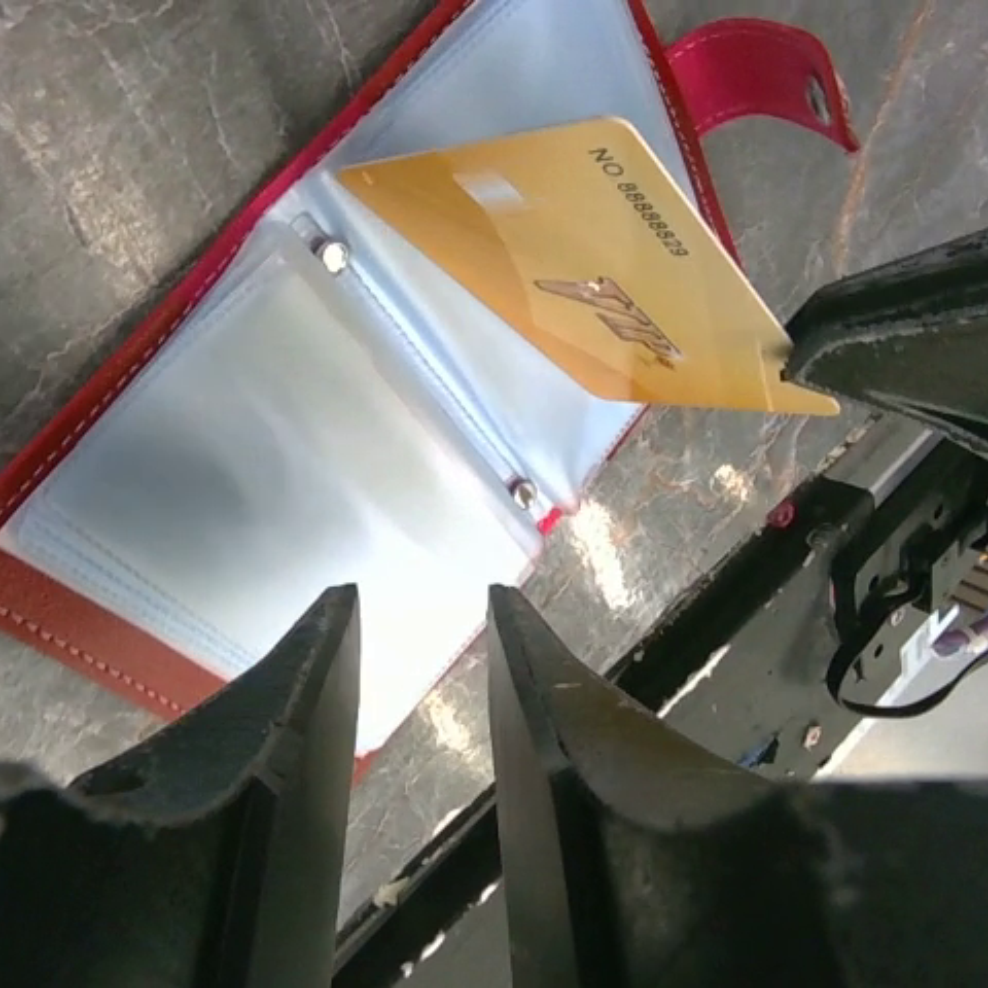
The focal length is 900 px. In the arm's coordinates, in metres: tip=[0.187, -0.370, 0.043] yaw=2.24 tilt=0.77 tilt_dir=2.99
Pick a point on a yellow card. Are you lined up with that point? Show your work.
Yellow card: at (550, 215)
Where the gripper would land if lowered vertically: (340, 550)
Error right in the image ~ 0.020 m
Error up in the image ~ 0.062 m
Image right, in the arm's axes = (cos(yaw), sin(yaw)) = (cos(2.24), sin(2.24)) = (-0.620, 0.784)
Image up, in the arm's axes = (-sin(yaw), cos(yaw)) = (-0.784, -0.620)
Move = error right * image right + error up * image up = 0.020 * (-0.620, 0.784) + 0.062 * (-0.784, -0.620) = (-0.061, -0.023) m
Target = tip + move = (0.187, -0.370) + (-0.061, -0.023) = (0.126, -0.393) m
Distance to move = sqrt((-0.061)**2 + (-0.023)**2) = 0.065 m
Lined up (within 0.02 m)? 0.065 >= 0.02, so no
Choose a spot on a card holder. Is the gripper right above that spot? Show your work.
Card holder: at (295, 447)
Where the gripper would land if lowered vertically: (340, 550)
Error right in the image ~ -0.008 m
Error up in the image ~ 0.023 m
Image right, in the arm's axes = (cos(yaw), sin(yaw)) = (cos(2.24), sin(2.24)) = (-0.620, 0.784)
Image up, in the arm's axes = (-sin(yaw), cos(yaw)) = (-0.784, -0.620)
Move = error right * image right + error up * image up = -0.008 * (-0.620, 0.784) + 0.023 * (-0.784, -0.620) = (-0.013, -0.021) m
Target = tip + move = (0.187, -0.370) + (-0.013, -0.021) = (0.174, -0.391) m
Distance to move = sqrt((-0.013)**2 + (-0.021)**2) = 0.025 m
Lined up (within 0.02 m)? 0.025 >= 0.02, so no
